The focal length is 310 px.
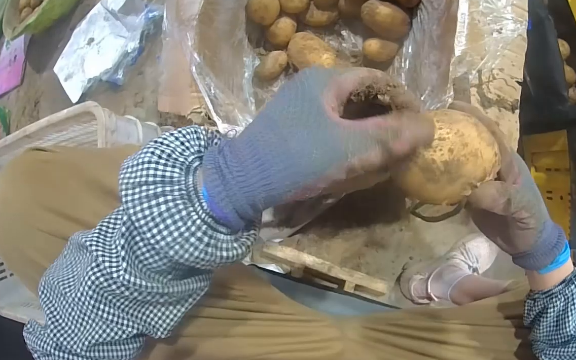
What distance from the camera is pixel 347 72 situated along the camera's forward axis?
18.3cm

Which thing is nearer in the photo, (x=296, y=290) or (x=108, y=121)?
(x=108, y=121)

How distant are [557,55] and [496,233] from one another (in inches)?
16.07

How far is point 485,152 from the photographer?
185 millimetres

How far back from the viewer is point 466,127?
0.183 m

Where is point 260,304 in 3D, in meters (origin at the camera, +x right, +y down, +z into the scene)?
(-0.037, 0.144, 0.348)

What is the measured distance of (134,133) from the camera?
0.472 metres

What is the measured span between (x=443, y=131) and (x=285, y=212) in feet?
1.647

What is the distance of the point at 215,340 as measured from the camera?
289 millimetres

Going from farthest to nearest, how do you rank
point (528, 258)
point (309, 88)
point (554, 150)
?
point (554, 150) → point (528, 258) → point (309, 88)

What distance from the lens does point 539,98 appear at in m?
0.428

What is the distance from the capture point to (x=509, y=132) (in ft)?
1.193

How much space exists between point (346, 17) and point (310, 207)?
418 mm

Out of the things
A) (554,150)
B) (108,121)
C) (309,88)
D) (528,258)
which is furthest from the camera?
(554,150)

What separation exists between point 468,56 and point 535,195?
0.252m

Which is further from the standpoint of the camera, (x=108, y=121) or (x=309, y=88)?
(x=108, y=121)

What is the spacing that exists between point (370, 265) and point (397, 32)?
0.501m

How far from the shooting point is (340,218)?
0.646 meters

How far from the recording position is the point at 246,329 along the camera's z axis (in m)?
0.310

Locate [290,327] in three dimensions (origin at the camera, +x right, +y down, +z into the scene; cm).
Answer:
(-0.4, 16.8, 33.2)

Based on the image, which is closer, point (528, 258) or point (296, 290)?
point (528, 258)

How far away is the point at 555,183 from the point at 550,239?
45.9 centimetres

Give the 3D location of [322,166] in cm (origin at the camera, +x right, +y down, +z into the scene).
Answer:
(1.7, -0.7, 15.9)
